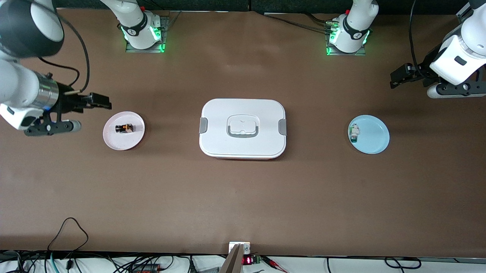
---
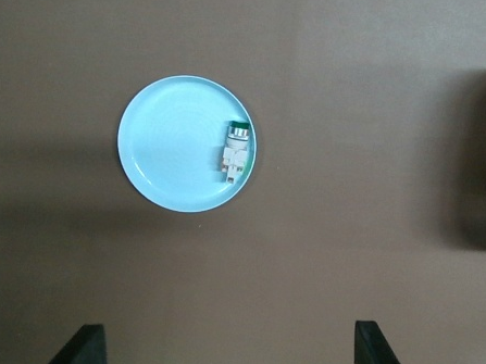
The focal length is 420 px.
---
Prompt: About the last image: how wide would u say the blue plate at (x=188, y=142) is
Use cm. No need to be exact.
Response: 19 cm

